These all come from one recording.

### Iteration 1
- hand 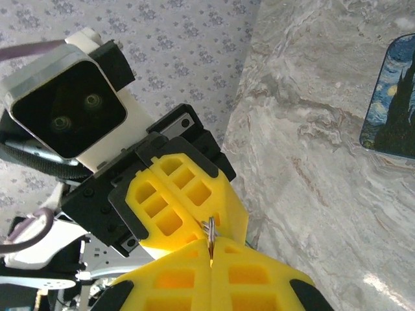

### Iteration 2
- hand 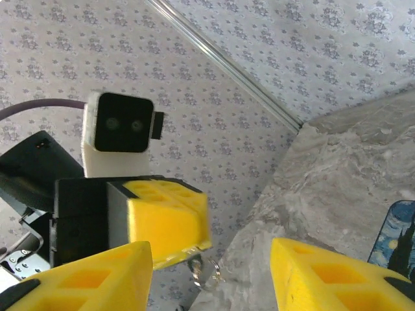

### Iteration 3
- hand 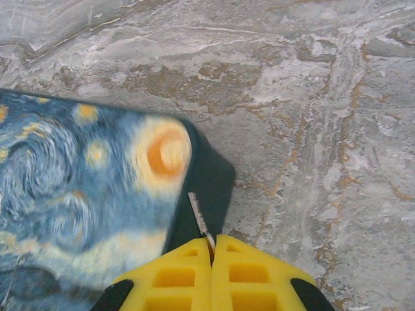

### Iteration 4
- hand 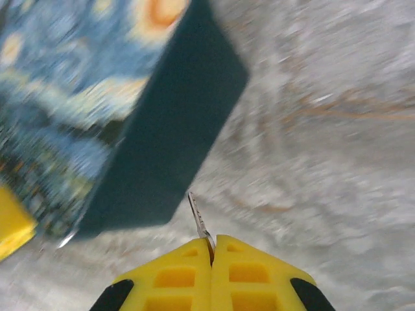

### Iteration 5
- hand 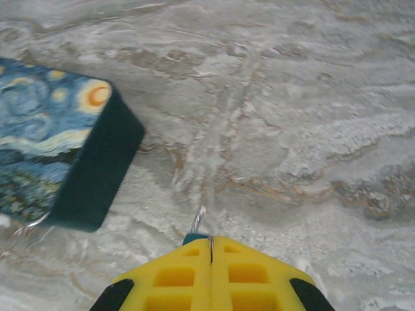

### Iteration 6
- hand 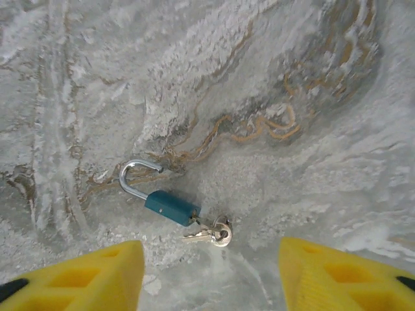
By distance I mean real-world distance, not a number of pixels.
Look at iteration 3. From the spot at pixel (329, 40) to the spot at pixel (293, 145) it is 7.9 cm.
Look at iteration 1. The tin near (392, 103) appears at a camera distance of 27.0 cm.
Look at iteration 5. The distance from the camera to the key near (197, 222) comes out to 23.2 cm.
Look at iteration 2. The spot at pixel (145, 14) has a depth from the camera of 81.7 cm.
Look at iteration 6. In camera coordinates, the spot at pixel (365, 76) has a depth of 13.5 cm.
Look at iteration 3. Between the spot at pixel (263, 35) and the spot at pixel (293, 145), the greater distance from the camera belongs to the spot at pixel (263, 35).
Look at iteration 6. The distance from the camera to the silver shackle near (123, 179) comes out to 16.7 cm.
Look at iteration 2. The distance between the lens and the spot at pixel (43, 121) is 70.7 cm.
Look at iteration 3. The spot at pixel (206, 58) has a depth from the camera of 20.5 cm.
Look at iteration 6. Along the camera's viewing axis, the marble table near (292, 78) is 14.5 cm out.
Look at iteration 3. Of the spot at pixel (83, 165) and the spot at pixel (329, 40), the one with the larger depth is the spot at pixel (329, 40).
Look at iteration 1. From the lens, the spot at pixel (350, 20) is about 42.6 cm away.
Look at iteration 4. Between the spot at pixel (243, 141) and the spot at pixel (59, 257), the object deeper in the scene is the spot at pixel (59, 257).
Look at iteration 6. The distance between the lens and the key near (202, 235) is 14.9 cm.
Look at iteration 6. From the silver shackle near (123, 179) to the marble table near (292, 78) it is 12.2 cm.
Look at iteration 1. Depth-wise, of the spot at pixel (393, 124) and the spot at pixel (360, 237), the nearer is the spot at pixel (393, 124).
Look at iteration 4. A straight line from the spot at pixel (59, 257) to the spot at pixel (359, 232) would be 22.0 cm long.
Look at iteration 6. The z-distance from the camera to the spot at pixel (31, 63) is 19.8 cm.
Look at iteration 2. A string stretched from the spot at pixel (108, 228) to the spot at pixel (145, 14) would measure 84.5 cm.
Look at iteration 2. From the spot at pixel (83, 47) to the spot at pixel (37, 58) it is 12.7 cm.
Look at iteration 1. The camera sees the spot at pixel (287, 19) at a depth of 58.8 cm.
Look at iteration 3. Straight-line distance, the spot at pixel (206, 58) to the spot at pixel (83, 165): 12.9 cm.
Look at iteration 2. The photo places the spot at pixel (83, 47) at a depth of 75.4 cm.
